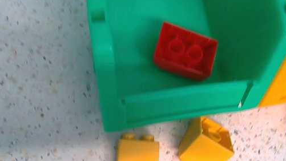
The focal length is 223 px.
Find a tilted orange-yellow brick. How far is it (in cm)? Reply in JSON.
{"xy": [205, 145], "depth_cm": 16.6}
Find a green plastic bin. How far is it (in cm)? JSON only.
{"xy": [174, 103], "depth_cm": 15.2}
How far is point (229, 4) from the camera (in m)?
0.174
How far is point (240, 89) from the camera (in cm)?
16.0
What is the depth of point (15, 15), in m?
0.176
